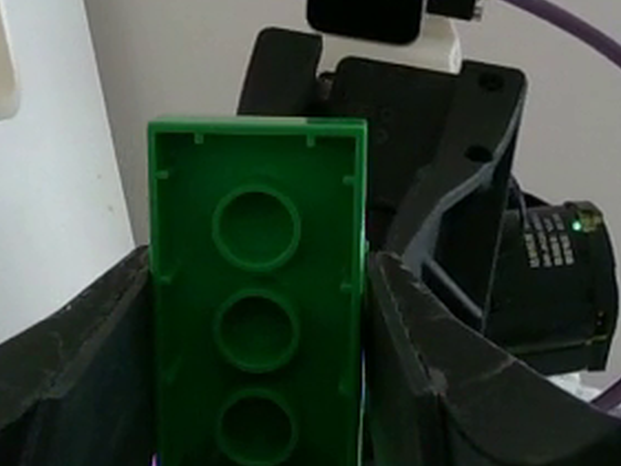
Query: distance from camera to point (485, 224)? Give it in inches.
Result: Its depth is about 9.9 in.
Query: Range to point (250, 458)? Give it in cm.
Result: Approximately 13.0 cm.
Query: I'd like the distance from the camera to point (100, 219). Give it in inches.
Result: Maybe 26.3 in.
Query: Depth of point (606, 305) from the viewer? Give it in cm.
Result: Around 32.9 cm.
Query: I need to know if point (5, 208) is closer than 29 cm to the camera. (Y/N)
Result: N
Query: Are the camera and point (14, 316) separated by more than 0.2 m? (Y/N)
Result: Y
